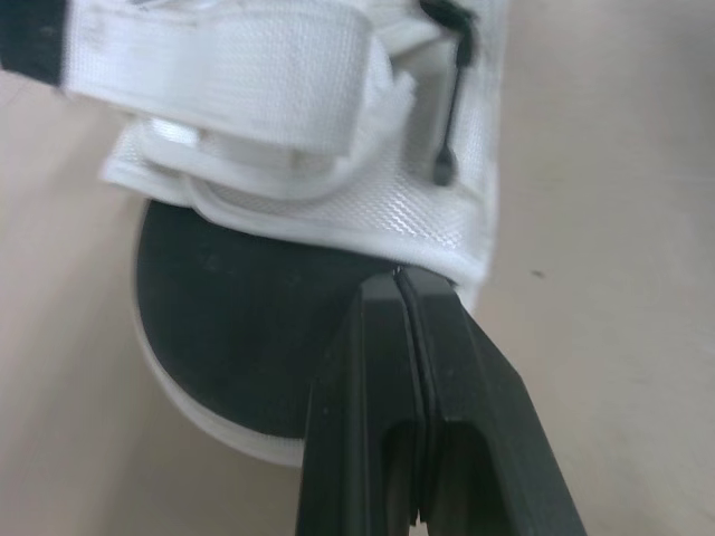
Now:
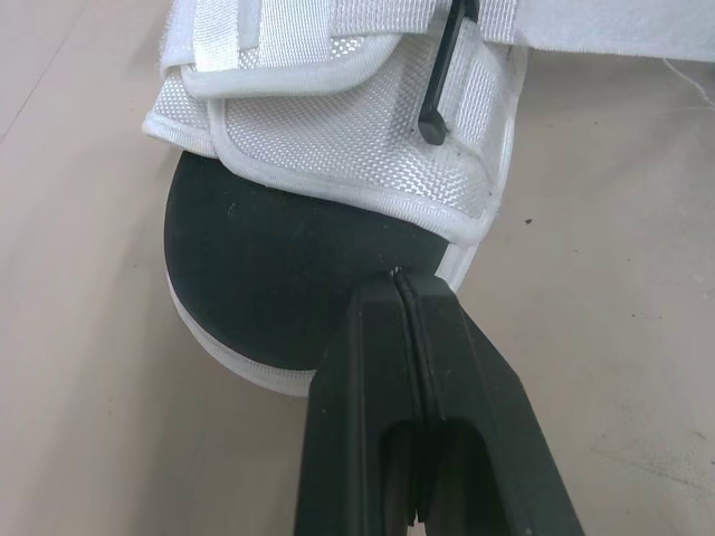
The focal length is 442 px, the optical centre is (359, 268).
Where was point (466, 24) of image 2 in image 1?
moved
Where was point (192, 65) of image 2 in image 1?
moved
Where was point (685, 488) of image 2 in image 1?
out of view
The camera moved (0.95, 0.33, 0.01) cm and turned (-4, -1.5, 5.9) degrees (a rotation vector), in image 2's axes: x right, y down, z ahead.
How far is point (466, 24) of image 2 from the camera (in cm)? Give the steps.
Same point in image 1: it moved, so can't triangulate
Estimated depth: about 9.6 cm
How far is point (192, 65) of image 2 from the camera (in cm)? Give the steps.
Same point in image 1: it moved, so can't triangulate
Estimated depth: about 10.6 cm
